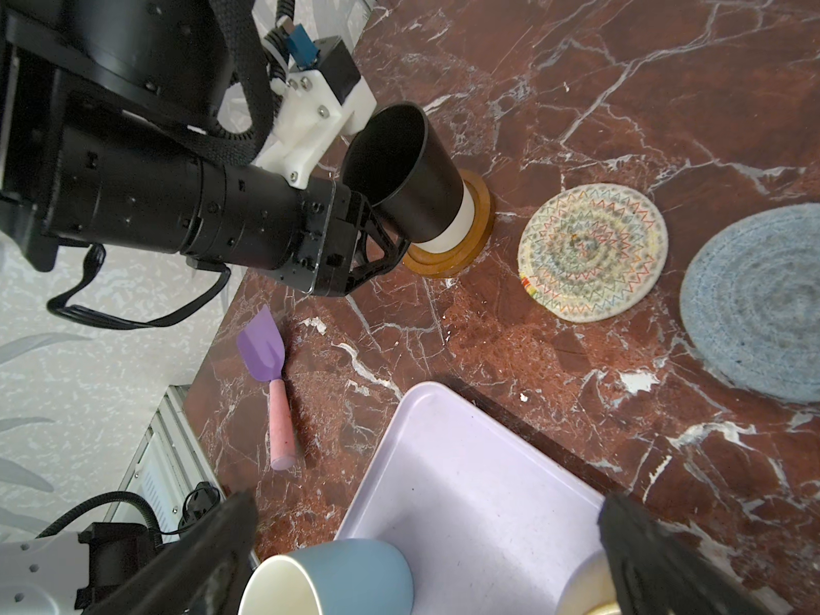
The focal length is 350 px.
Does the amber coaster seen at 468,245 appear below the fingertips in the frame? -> No.
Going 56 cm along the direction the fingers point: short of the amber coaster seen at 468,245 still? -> no
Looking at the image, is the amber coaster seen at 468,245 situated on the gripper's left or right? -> Relative to the end effector, the amber coaster seen at 468,245 falls on the right.
